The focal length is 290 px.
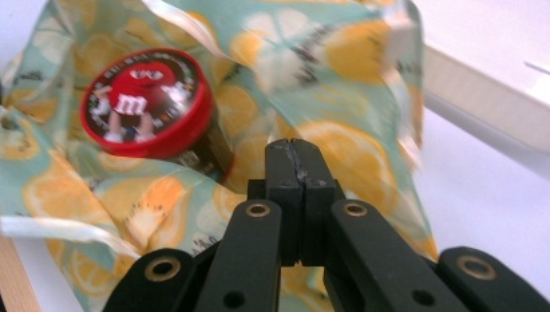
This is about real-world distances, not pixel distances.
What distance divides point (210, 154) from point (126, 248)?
0.243 ft

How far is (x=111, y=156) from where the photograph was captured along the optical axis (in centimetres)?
13.6

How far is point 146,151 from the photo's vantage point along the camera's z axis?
134 mm

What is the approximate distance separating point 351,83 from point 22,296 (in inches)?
9.06

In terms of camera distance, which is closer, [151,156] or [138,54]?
[151,156]

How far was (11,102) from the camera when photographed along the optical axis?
168mm

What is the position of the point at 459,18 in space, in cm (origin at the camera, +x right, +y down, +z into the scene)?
(16.1, -12.0, 25.3)

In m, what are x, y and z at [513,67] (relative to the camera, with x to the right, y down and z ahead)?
(0.181, -0.067, 0.221)

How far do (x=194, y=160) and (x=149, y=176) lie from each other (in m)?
0.028

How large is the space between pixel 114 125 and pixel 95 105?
0.019 m

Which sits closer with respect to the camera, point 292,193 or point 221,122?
point 292,193

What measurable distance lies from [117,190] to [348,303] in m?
0.110

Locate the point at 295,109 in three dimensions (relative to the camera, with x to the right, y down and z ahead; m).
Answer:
(0.008, -0.018, 0.112)

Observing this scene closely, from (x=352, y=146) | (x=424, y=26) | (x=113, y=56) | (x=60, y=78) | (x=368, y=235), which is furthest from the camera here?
(x=424, y=26)

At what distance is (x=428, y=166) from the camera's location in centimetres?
19.2

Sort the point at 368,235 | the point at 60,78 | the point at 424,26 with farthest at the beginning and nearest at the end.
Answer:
1. the point at 424,26
2. the point at 60,78
3. the point at 368,235

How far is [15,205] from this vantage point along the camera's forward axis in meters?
0.127

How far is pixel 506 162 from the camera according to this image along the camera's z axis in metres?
0.188

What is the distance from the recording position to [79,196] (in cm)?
12.9

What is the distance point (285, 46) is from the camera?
119 millimetres

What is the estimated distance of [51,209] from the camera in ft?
0.414

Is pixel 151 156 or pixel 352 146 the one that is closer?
pixel 352 146

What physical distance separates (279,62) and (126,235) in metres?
0.091
